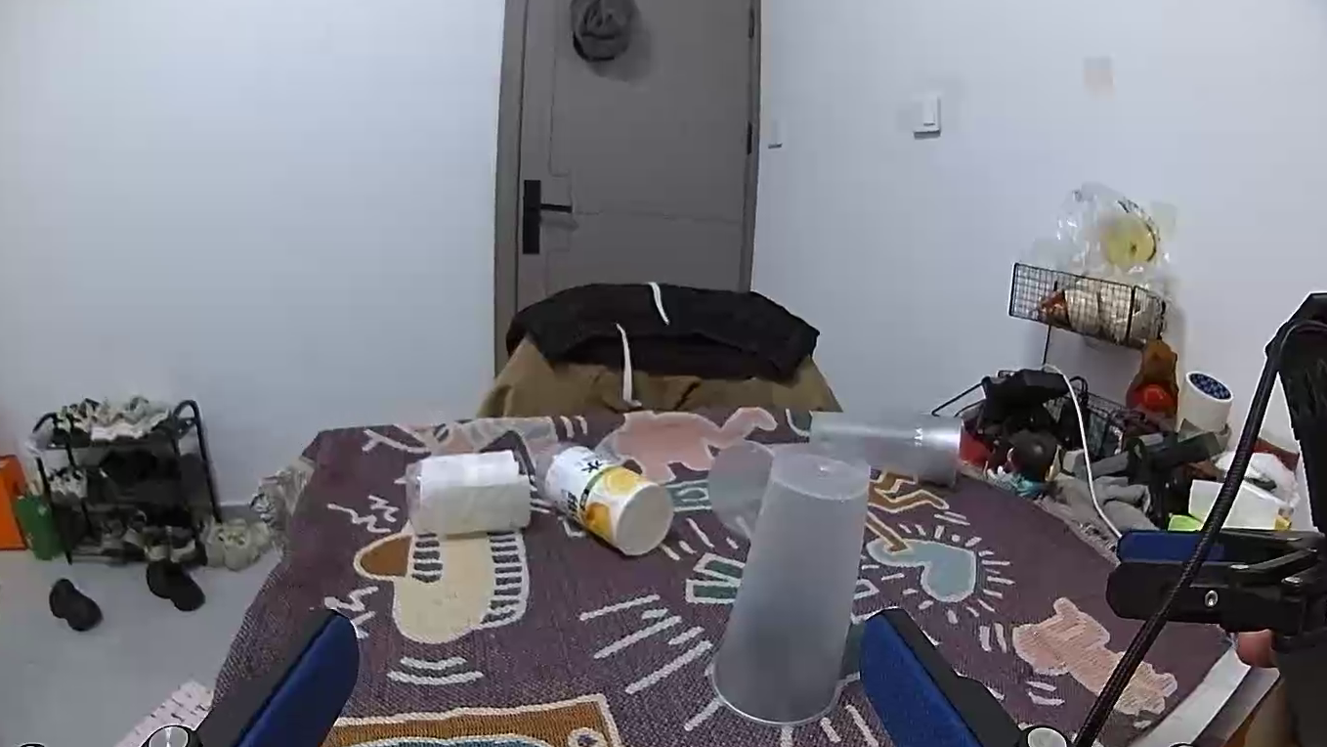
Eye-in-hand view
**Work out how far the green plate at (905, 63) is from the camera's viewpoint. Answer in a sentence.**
I can't see the green plate here.

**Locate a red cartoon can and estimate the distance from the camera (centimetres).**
I can't find the red cartoon can in this picture.

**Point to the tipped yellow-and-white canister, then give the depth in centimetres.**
(610, 505), 48 cm

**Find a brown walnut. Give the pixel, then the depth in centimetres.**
I can't answer that: there isn't a brown walnut in the photo.

